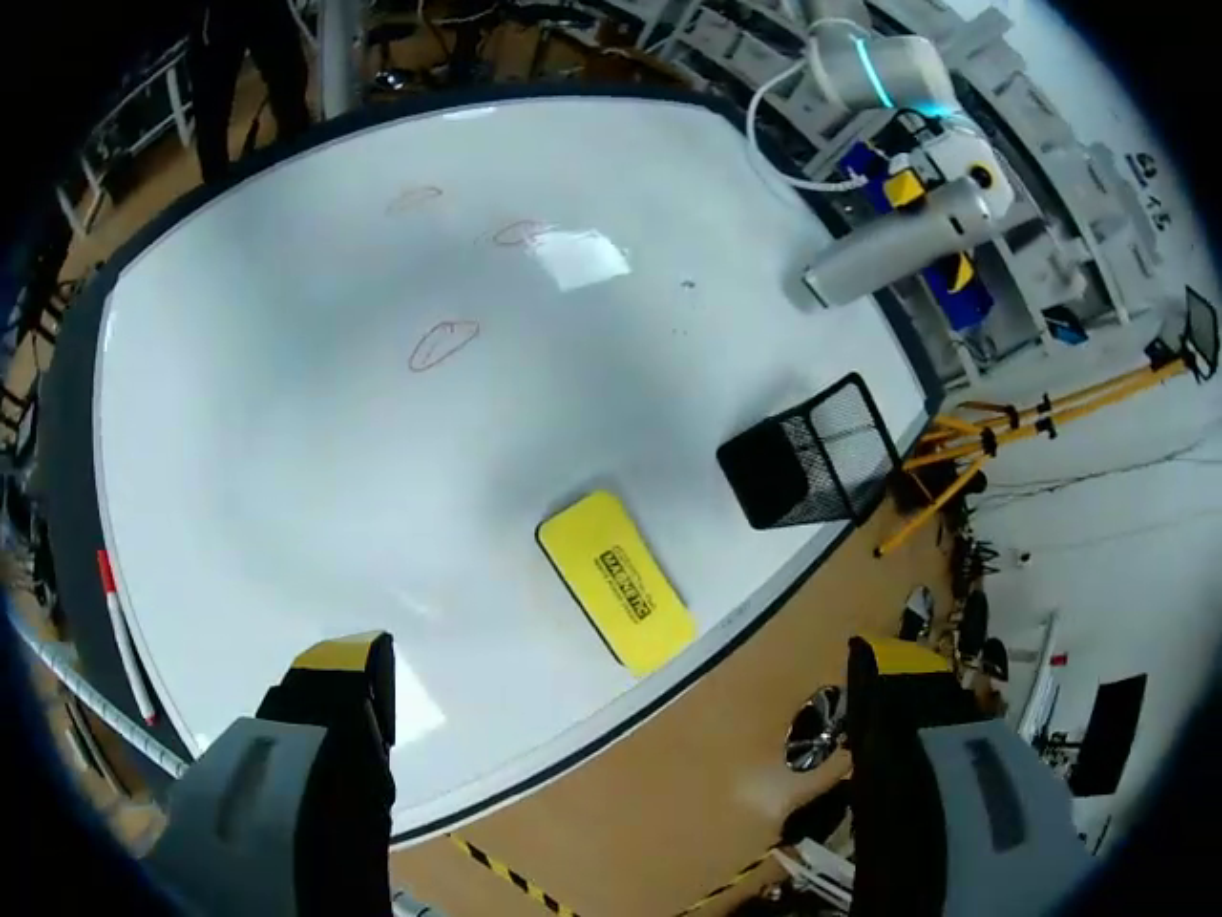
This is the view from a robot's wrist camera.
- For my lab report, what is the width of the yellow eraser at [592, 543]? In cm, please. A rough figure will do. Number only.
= 5
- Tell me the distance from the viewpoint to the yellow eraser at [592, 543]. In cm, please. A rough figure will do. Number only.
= 22
